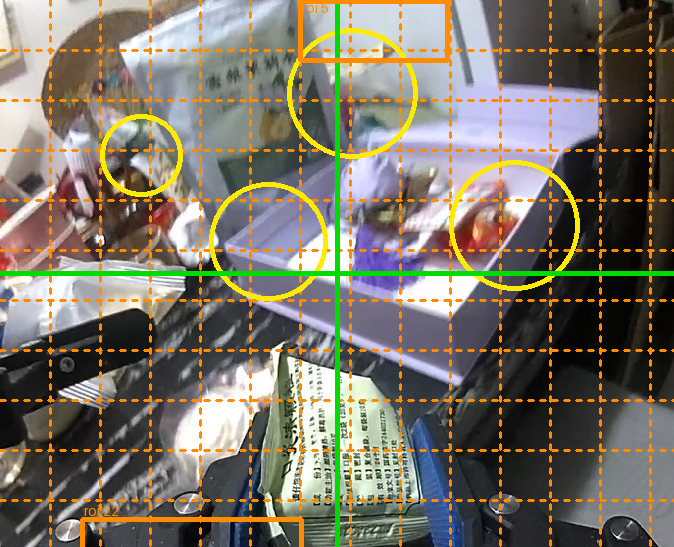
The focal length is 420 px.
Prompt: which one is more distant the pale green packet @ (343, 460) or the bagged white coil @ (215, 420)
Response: the bagged white coil

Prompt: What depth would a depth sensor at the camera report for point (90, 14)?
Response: 59.4 centimeters

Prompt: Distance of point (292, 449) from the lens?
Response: 9.9 centimeters

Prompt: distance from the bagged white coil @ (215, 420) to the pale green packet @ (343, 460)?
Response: 18.3 centimeters

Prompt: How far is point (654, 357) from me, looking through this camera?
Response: 73.6 centimeters

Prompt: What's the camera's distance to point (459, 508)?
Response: 6.9 centimeters

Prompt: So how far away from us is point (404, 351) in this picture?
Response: 26.5 centimeters

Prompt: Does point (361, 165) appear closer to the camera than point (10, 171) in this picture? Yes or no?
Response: yes

